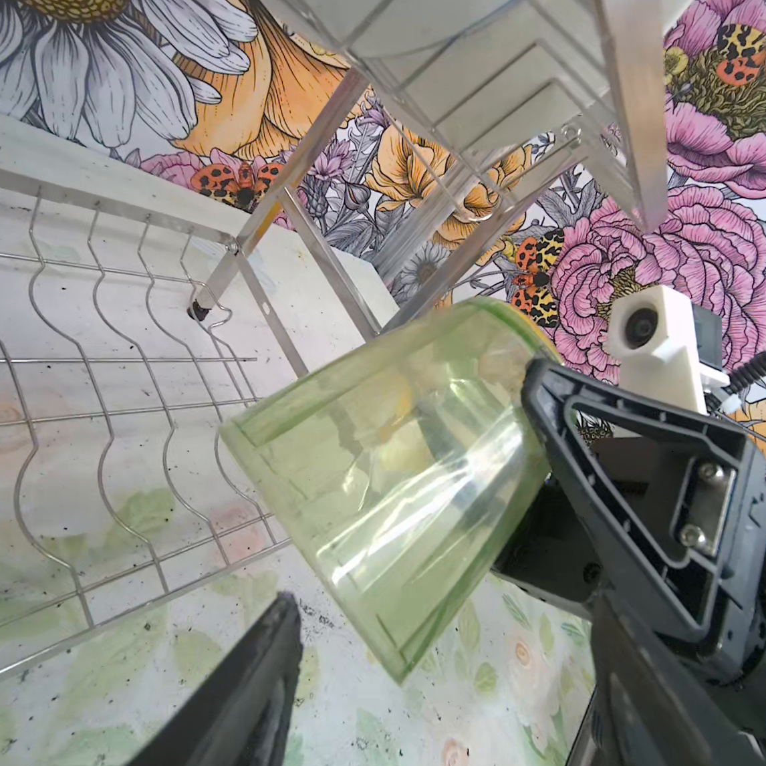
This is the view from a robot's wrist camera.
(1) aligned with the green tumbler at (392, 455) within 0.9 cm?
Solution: No
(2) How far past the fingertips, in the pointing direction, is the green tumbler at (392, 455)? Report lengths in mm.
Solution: About 36 mm
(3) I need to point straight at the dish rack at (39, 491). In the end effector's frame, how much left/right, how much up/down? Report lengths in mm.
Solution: 226 mm to the left, then 85 mm down
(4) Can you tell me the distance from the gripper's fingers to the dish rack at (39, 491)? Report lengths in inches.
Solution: About 10.9 in
